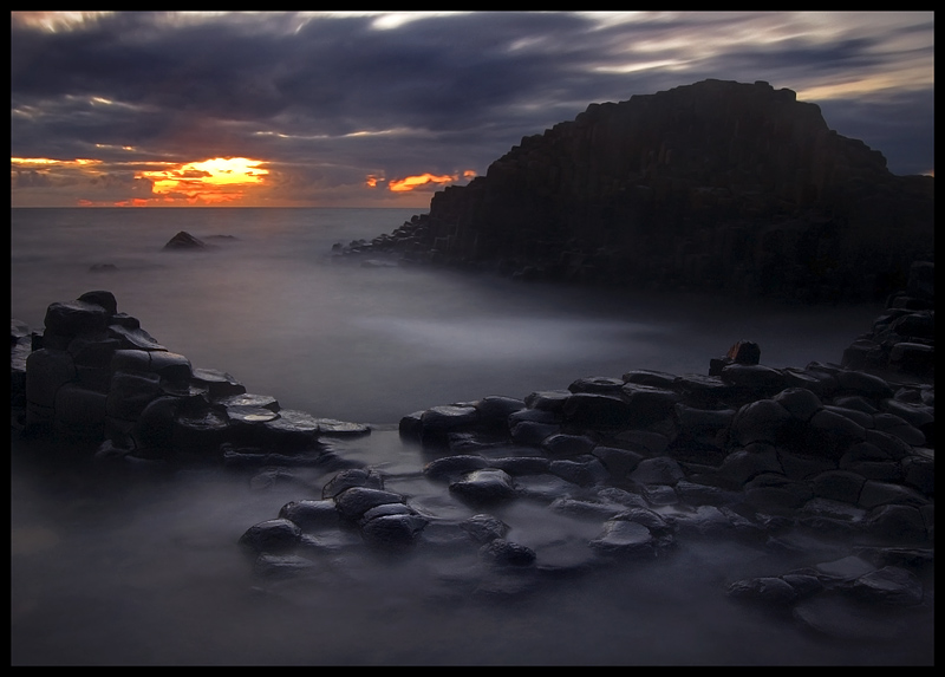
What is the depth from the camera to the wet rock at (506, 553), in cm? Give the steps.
Edge pixels: (484, 546), (534, 561)
Actual span across the line of sight ≈ 31.2 cm
Apparent span = √((534 - 484)² + (561 - 546)²) = 52 px
Focal length ≈ 710 px
Distance from the camera = focal length × actual span / apparent span = 710 × 31.2 / 52 = 426.0 cm
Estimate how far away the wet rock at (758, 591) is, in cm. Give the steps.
Edge pixels: (728, 591), (796, 591)
Actual span across the line of sight ≈ 37.3 cm
Apparent span = 796 - 728 = 68 px
Distance from the camera = focal length × actual span / apparent span = 710 × 37.3 / 68 = 389.5 cm
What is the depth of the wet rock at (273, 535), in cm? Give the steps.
Edge pixels: (238, 541), (301, 532)
Actual span across the line of sight ≈ 39.7 cm
Apparent span = √((301 - 238)² + (541 - 532)²) = 64 px
Distance from the camera = focal length × actual span / apparent span = 710 × 39.7 / 64 = 440.4 cm
